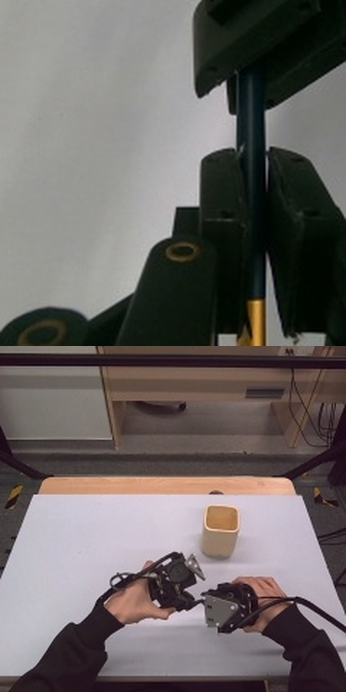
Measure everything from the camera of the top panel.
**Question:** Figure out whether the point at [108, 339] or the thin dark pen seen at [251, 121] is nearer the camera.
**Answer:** The point at [108, 339].

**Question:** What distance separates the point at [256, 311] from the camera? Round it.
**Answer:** About 9 cm.

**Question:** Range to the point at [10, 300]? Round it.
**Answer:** About 19 cm.

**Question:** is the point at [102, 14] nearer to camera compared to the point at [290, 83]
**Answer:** Nope.

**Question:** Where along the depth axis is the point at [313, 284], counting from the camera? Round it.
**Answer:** About 8 cm.

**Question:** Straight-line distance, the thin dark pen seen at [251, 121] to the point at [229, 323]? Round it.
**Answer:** About 4 cm.

